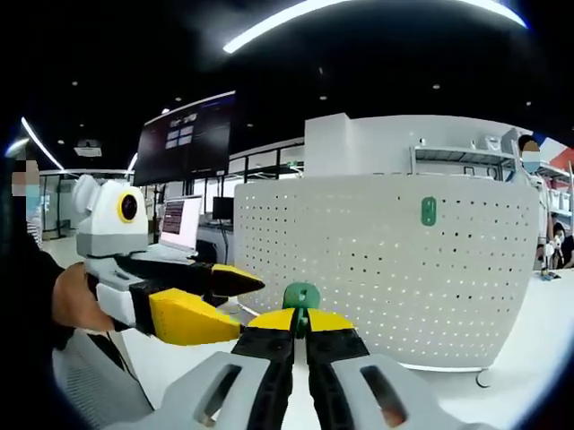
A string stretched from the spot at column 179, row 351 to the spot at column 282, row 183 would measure 45.0 cm.
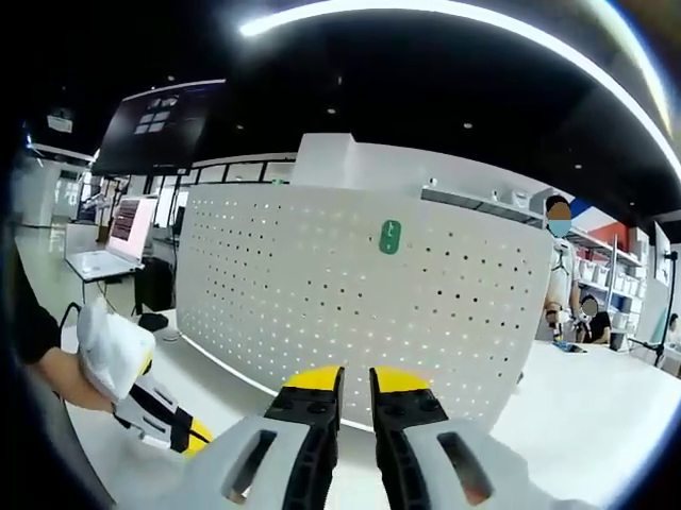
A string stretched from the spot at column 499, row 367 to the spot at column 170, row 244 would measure 288.5 cm.
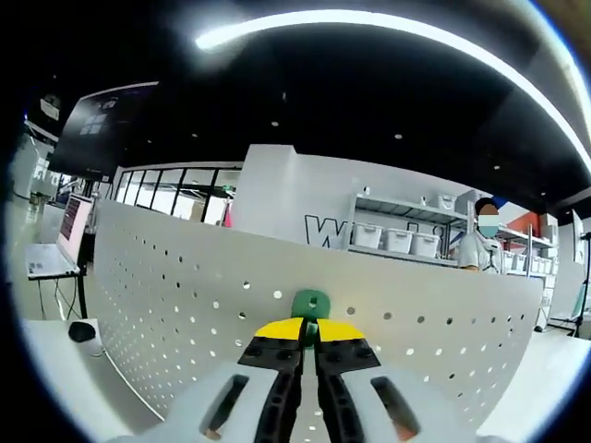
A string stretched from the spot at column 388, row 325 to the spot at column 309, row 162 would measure 291.8 cm.
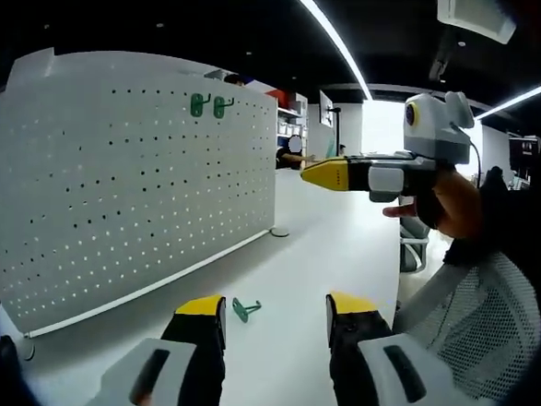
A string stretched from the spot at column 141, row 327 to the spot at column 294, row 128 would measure 462.8 cm.
